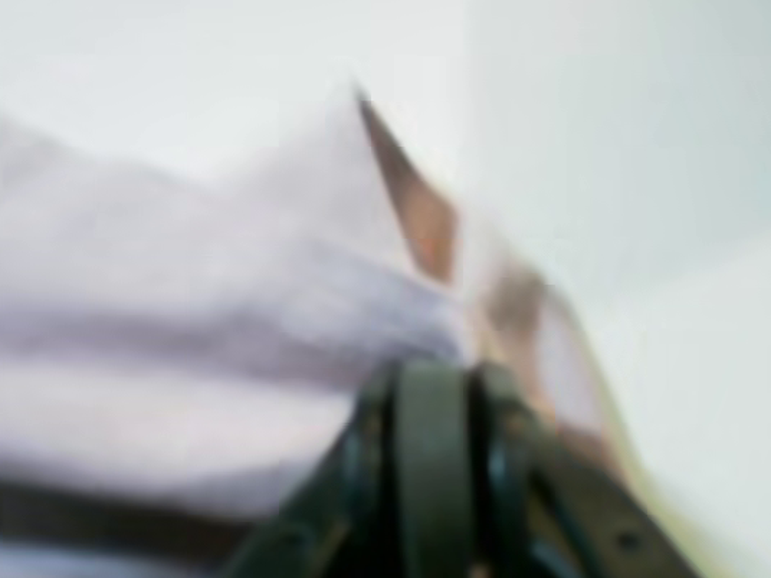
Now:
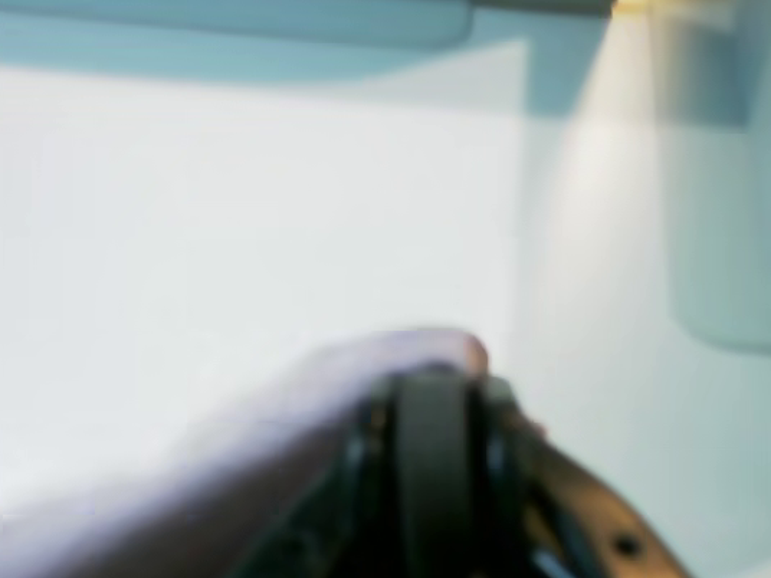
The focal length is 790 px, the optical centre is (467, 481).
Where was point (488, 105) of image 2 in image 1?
out of view
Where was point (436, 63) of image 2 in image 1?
out of view
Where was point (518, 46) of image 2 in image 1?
out of view
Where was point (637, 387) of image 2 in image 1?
out of view
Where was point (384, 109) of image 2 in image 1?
out of view
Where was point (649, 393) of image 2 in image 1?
out of view
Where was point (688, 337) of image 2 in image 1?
out of view
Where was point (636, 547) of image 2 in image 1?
on the gripper
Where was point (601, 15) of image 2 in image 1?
out of view
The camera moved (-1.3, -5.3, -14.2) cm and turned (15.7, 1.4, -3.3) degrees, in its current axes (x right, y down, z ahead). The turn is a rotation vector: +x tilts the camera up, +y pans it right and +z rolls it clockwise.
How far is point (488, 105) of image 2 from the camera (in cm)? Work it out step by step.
Same point in image 1: out of view, so can't triangulate
Depth: about 48.7 cm
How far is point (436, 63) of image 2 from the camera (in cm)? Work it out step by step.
Same point in image 1: out of view, so can't triangulate
Depth: about 50.4 cm
